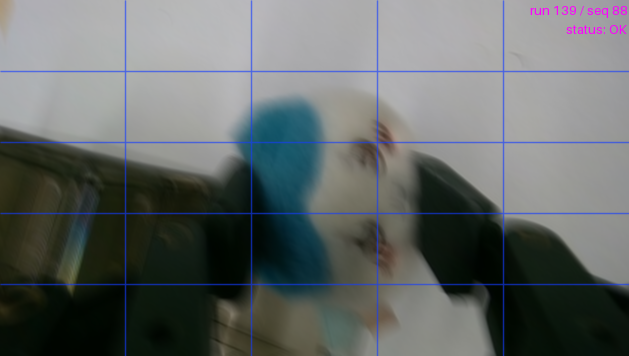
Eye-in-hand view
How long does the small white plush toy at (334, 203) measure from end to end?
about 0.071 metres

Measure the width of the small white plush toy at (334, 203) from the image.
about 0.039 metres

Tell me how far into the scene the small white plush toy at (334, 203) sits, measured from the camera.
about 0.072 metres

